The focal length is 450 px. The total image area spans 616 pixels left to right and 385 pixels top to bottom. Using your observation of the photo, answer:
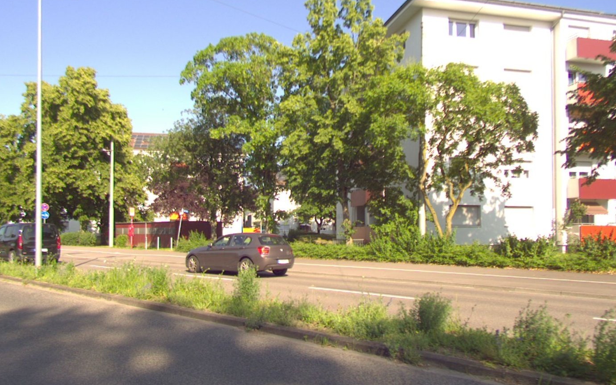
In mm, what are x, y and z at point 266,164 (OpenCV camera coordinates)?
(-2351, -1556, 25144)

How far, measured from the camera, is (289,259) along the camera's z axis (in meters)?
12.9

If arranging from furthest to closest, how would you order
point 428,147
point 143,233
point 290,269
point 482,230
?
point 143,233 → point 482,230 → point 428,147 → point 290,269

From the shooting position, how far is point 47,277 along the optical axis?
1150 centimetres

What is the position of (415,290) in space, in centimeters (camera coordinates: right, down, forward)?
(267, 239, 1119)

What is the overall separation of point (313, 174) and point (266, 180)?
4.10 metres

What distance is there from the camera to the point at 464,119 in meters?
17.7

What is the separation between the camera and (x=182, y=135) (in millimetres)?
29390

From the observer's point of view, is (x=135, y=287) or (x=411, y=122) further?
(x=411, y=122)

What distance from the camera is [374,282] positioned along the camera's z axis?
13.6 m

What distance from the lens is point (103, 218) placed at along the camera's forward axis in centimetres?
4412

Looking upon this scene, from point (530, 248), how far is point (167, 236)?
2831 centimetres

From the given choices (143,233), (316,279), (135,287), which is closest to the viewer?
(135,287)

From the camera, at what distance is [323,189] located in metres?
21.4

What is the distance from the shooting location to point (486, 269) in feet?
52.9

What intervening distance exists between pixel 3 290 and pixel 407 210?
16042mm

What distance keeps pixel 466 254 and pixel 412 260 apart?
7.10 ft

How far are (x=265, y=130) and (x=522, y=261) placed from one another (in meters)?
12.7

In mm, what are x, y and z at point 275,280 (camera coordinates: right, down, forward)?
(-971, 2550, 13121)

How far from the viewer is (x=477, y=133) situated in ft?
65.5

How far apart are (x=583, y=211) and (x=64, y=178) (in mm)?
40339

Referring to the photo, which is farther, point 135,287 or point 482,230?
point 482,230

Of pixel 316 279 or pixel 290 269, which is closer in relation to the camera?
pixel 290 269
